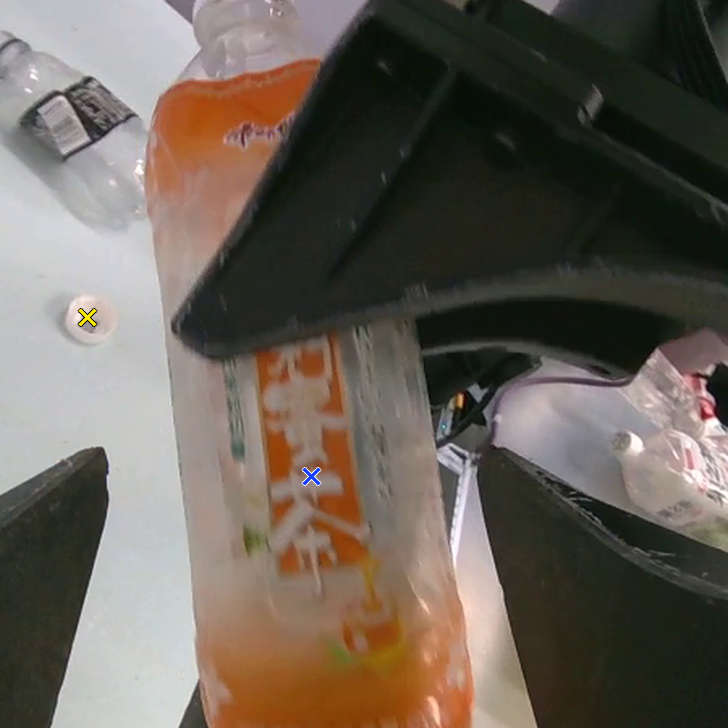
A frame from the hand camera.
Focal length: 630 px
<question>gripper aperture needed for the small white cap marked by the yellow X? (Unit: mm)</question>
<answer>32 mm.</answer>
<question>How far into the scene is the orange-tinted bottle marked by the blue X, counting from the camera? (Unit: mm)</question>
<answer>136 mm.</answer>
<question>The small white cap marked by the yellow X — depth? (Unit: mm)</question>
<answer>410 mm.</answer>
